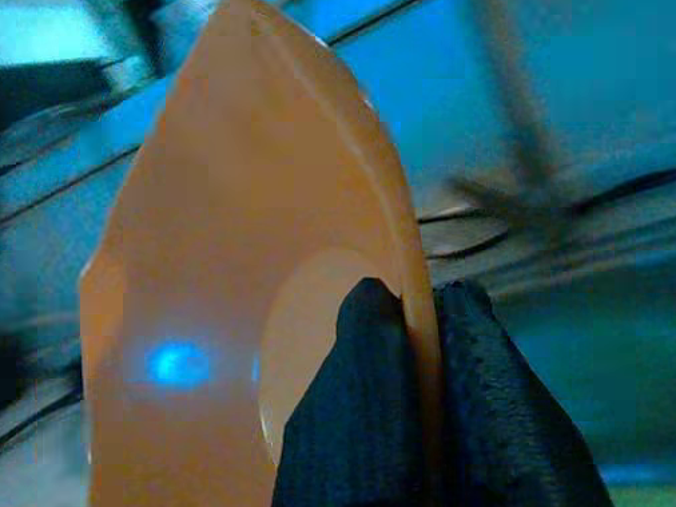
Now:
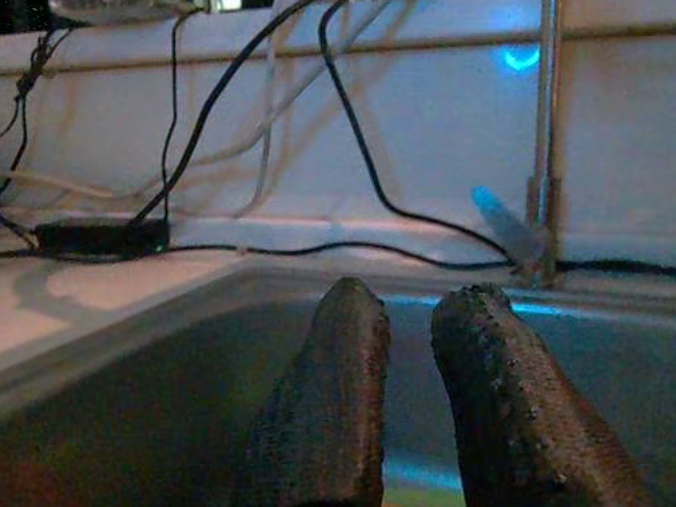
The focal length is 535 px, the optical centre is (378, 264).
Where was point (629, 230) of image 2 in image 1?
[639, 139]
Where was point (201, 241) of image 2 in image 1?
hidden
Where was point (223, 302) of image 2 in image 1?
hidden
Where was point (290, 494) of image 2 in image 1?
on the gripper
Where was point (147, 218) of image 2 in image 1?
hidden
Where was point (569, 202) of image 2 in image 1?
[560, 136]
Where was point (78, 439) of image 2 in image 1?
out of view
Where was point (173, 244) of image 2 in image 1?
hidden
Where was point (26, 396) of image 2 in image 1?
out of view
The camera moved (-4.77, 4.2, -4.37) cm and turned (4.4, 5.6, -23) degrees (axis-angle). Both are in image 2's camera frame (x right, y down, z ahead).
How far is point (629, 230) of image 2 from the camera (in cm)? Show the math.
In image 1: (639, 139)
Lens distortion: small
With the camera's turn undone = (639, 139) rotated by (-4.4, -5.6, 23) degrees = (595, 281)
Disparity in y = 281 - 230 = 51 px
Pixels from centre = 281 - 264 = 17 px
Depth = (focal length × move down - pixels from centre × move ahead) / disparity = (535 × 4.2 - 17 × (-4.37)) / 51 = (2247 - (-74.29)) / 51 = 2321.29 / 51 = 45.5 cm
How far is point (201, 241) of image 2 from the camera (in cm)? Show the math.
In image 1: hidden, so can't triangulate
Estimated depth ≈ 58.3 cm
